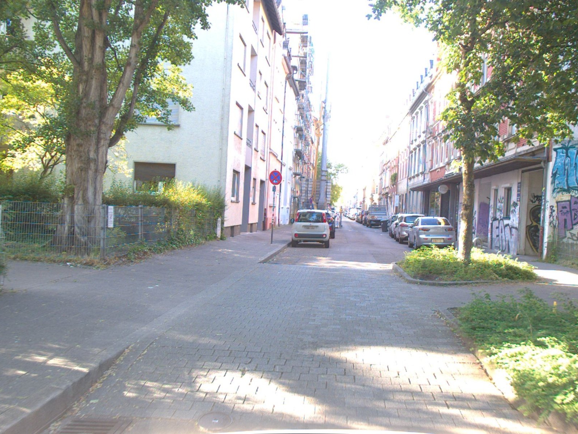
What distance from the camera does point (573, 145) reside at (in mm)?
20405

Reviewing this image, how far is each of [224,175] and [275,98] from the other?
15.5 m

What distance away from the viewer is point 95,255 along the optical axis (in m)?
12.0

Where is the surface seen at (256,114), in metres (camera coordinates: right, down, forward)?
(-1.73, -5.17, 30.92)

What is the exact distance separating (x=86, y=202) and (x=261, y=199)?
23.2 meters

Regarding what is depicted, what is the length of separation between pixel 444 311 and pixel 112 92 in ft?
37.0

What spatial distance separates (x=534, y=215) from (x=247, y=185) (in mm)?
13956

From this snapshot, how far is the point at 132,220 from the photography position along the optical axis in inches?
624

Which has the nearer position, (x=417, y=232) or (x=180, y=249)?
(x=180, y=249)

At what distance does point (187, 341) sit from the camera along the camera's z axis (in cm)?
613

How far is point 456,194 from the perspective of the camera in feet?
119

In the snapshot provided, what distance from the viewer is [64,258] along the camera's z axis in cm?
1190

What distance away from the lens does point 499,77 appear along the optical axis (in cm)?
1322

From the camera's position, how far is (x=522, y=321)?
19.7 ft

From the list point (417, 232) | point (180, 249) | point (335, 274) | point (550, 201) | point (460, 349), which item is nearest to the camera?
point (460, 349)

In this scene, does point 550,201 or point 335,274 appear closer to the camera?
point 335,274

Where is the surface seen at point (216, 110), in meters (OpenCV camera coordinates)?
(-2.90, -4.07, 23.49)

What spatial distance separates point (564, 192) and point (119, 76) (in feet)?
50.3

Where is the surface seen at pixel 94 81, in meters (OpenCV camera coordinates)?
(-4.33, -2.87, 13.03)

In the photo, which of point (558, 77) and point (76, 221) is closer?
point (558, 77)

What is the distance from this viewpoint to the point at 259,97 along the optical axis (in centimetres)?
3130

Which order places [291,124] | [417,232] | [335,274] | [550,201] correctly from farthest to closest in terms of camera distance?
[291,124] > [417,232] > [550,201] > [335,274]

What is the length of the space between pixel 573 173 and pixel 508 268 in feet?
26.5
